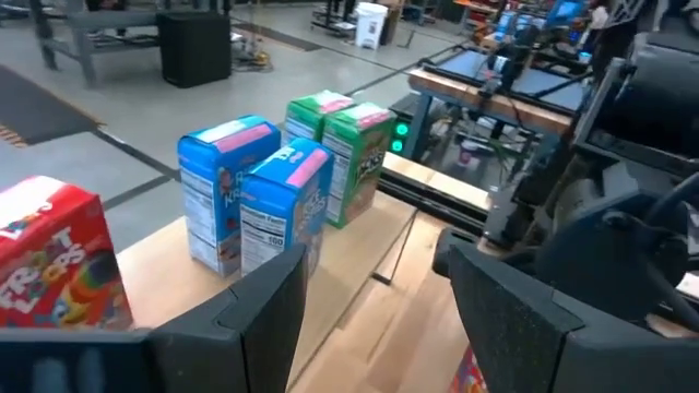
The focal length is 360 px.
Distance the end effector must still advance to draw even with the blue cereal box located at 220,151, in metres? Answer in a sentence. Along where the gripper points, the separation between its tips and the blue cereal box located at 220,151 is 0.151 metres.
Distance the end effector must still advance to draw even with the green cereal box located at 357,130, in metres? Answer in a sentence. Along where the gripper points, the separation between its tips and the green cereal box located at 357,130 is 0.238 metres.
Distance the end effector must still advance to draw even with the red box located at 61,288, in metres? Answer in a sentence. Along where the gripper points, the separation between its tips and the red box located at 61,288 is 0.067 metres.
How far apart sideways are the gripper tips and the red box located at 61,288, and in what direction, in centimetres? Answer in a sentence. Relative to the jaws, the side-to-side position of the red box located at 61,288 is 17.0 centimetres left.
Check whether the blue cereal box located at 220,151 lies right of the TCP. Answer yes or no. no
